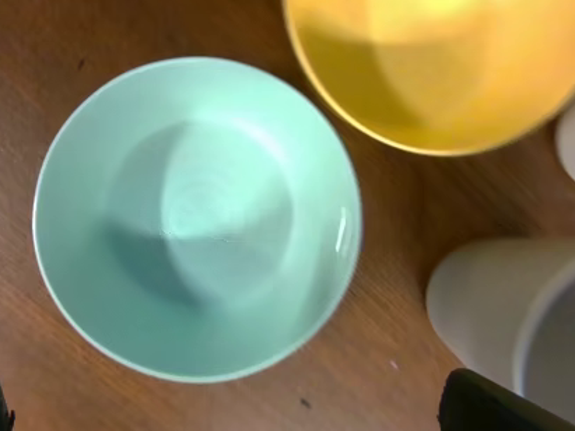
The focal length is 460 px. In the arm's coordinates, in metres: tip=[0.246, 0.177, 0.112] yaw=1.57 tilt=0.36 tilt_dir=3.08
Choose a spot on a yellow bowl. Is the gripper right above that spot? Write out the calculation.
Yellow bowl: pixel (446, 62)
Spot straight below the gripper: (222, 283)
Gap right in the picture ≈ 0.103 m
Gap up in the picture ≈ 0.104 m
Picture right, in the arm's axes = (cos(yaw), sin(yaw)) = (cos(1.57), sin(1.57)) = (0.001, 1.000)
Picture up, in the arm's axes = (-sin(yaw), cos(yaw)) = (-1.000, 0.001)
Move = gap right × picture right + gap up × picture up = 0.103 × (0.001, 1.000) + 0.104 × (-1.000, 0.001) = (-0.104, 0.103) m
Goal = tip + move = (0.246, 0.177) + (-0.104, 0.103) = (0.142, 0.280) m
Distance to move = √((-0.104)² + 0.103²) = 0.146 m
Lined up (within 0.02 m)? 0.146 ≥ 0.02, so no
